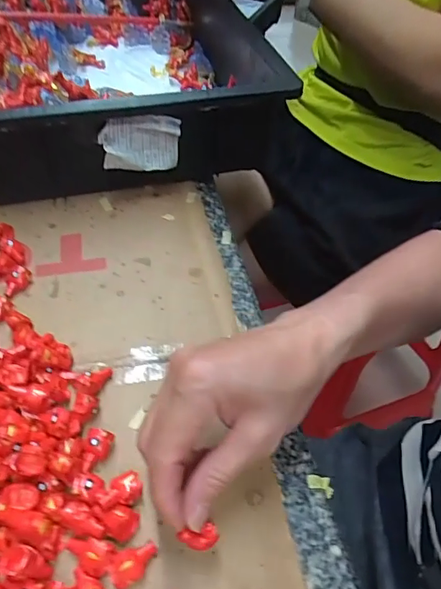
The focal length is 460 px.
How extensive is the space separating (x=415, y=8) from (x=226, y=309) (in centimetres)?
35.2

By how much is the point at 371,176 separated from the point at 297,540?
488 millimetres

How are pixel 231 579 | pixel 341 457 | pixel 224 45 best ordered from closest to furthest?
pixel 231 579, pixel 341 457, pixel 224 45

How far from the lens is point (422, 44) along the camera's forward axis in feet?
1.560

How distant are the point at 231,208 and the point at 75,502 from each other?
50.4 centimetres

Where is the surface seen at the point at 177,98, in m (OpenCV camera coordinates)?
(-0.036, -0.164, 0.398)

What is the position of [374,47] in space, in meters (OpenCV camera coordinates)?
(0.155, -0.249, 0.487)

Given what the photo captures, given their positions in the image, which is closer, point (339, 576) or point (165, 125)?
point (339, 576)

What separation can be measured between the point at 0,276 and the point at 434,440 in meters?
0.382

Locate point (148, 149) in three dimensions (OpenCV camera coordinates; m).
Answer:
(-0.064, -0.129, 0.421)

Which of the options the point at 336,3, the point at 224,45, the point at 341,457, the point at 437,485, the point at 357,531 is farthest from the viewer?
the point at 224,45

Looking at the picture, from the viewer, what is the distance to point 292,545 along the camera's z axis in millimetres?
250

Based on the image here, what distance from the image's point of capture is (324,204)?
63.5cm

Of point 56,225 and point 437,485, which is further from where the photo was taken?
point 56,225

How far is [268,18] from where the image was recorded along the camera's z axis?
1449 millimetres

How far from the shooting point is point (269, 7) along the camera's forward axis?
1.379 meters

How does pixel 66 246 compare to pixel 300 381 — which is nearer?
pixel 300 381

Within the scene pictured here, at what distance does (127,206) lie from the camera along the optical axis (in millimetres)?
443

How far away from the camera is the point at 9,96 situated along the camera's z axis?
40.8 cm

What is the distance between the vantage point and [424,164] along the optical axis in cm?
59.9

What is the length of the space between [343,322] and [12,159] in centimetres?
30.6

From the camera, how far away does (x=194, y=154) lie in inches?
17.68

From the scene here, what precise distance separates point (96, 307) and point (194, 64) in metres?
0.385
